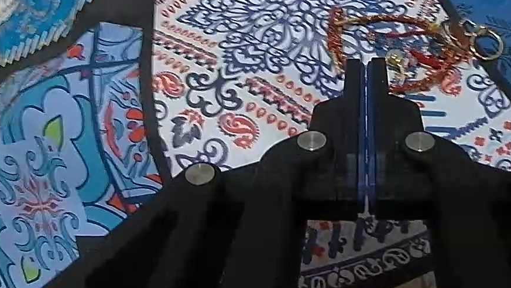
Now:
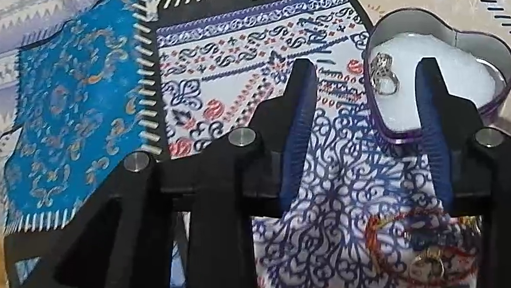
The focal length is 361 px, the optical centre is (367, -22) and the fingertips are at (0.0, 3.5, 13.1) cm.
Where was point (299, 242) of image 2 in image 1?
[262, 36]
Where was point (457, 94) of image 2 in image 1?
out of view
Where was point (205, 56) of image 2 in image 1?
out of view
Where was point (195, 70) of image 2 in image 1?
out of view
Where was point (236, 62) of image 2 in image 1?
out of view
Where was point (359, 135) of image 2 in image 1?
out of view
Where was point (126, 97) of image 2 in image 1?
out of view
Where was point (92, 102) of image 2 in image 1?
out of view
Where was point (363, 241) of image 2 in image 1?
[326, 39]
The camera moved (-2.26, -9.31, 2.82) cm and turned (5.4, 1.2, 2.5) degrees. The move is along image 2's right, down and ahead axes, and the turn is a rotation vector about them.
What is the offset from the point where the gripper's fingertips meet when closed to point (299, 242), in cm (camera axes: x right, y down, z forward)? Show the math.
Same point in image 1: (262, 36)
Lens distortion: too large to triangulate
Estimated depth ≈ 15.8 cm
Right of the camera ≈ -3.8 cm
Down from the camera ≈ 14.6 cm
Offset = (right, down, depth) - fingertips = (-3.8, 14.6, 15.8) - (0.0, 3.5, 13.1) = (-3.8, 11.1, 2.7) cm
Would closing now pinch that exact spot? no
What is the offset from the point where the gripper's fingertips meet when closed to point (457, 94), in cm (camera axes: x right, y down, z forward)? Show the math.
Same point in image 1: out of view, so can't triangulate
Estimated depth ≈ 21.9 cm
Right of the camera ≈ 5.8 cm
Down from the camera ≈ 7.4 cm
Offset = (right, down, depth) - fingertips = (5.8, 7.4, 21.9) - (0.0, 3.5, 13.1) = (5.8, 3.9, 8.8) cm
Would closing now pinch that exact spot? no
